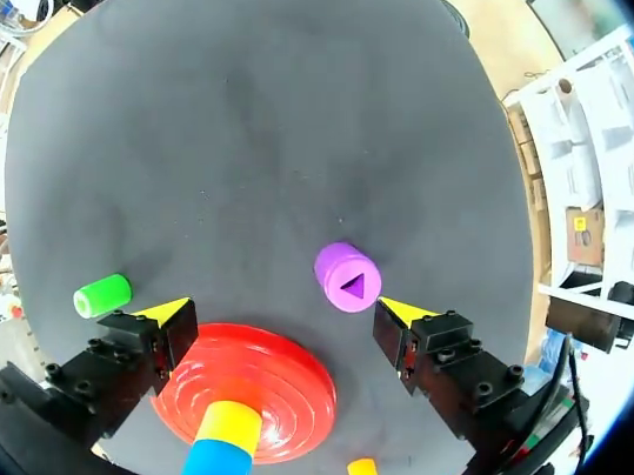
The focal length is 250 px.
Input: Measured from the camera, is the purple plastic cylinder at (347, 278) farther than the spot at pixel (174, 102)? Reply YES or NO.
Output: NO
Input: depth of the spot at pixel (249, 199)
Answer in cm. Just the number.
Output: 16.9
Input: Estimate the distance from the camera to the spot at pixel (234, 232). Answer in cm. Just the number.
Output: 17.0
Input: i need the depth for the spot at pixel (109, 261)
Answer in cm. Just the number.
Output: 16.4
